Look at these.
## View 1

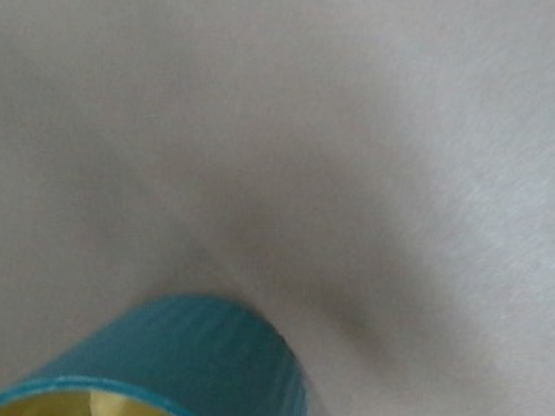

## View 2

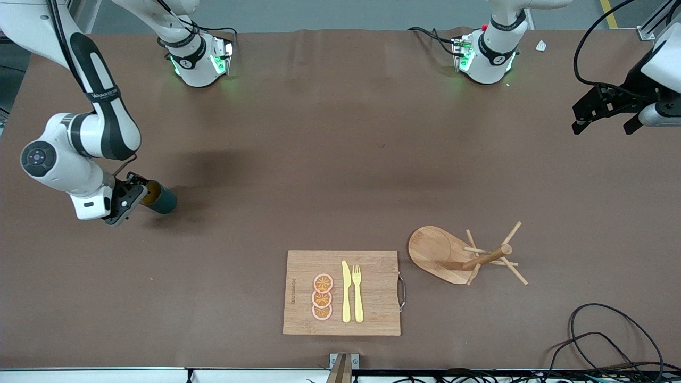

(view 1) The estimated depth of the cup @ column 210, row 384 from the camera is 17.6 cm.
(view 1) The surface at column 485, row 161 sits 22.5 cm from the camera.
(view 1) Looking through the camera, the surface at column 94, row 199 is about 24.4 cm away.
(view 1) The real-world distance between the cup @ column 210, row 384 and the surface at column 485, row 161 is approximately 10.9 cm.
